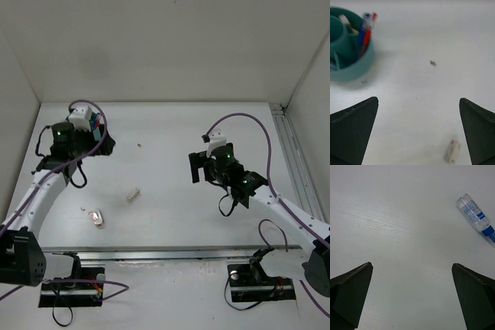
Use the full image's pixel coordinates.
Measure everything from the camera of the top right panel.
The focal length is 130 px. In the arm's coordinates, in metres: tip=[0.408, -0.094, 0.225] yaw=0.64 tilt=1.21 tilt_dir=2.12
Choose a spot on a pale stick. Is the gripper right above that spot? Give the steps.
Pale stick: pixel (345, 21)
Spot straight below the gripper: (401, 116)
Gap right in the picture ~ -0.136 m
Gap up in the picture ~ 0.184 m
Picture right, in the arm's axes = (cos(yaw), sin(yaw)) = (cos(0.64), sin(0.64)) = (0.802, 0.597)
Picture up, in the arm's axes = (-sin(yaw), cos(yaw)) = (-0.597, 0.802)
Move = gap right * picture right + gap up * picture up = -0.136 * (0.802, 0.597) + 0.184 * (-0.597, 0.802) = (-0.219, 0.066) m
New position = tip + move = (0.408, -0.094) + (-0.219, 0.066) = (0.189, -0.028) m
Length of the move = sqrt((-0.219)**2 + 0.066**2) = 0.229 m
Lined up (within 0.02 m)? 0.229 >= 0.02, so no
